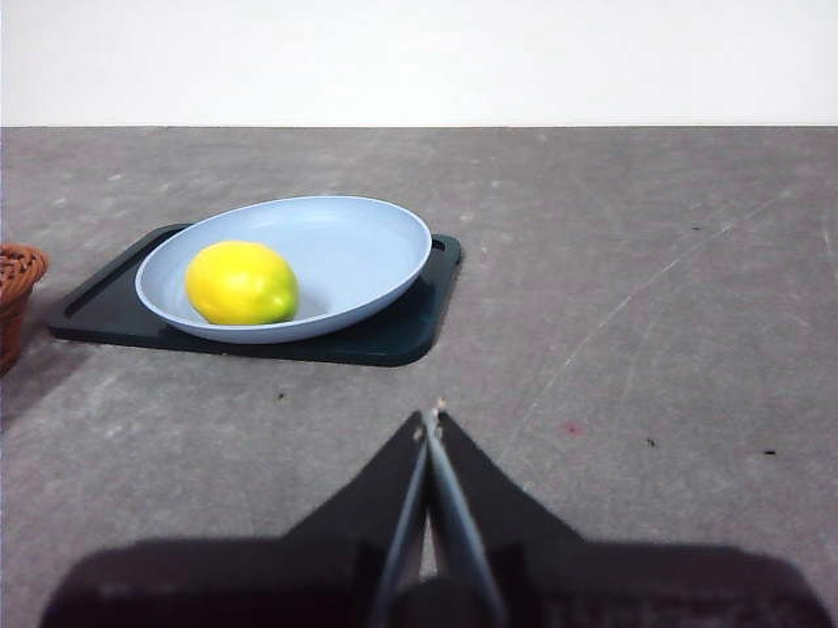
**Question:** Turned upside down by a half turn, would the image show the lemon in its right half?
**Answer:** yes

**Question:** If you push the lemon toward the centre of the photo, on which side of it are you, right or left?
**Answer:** left

